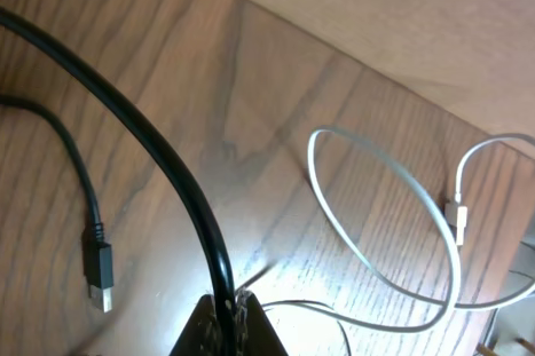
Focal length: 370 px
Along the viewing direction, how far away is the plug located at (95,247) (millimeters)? roughly 181 millimeters
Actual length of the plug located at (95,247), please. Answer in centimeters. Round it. roughly 4 centimeters
